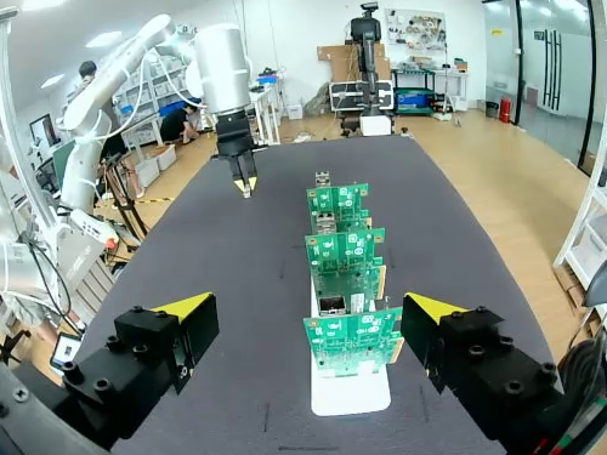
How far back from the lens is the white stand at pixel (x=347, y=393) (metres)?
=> 0.216 metres, roughly.
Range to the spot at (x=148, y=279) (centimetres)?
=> I'd estimate 39.7 centimetres.
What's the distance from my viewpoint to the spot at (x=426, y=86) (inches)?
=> Roughly 133.9 inches from the viewpoint.
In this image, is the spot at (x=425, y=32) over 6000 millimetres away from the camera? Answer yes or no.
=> no
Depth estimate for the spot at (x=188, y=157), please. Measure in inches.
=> Somewhere near 130.0 inches.
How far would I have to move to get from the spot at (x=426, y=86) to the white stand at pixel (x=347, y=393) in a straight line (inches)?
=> Close to 176.6 inches.
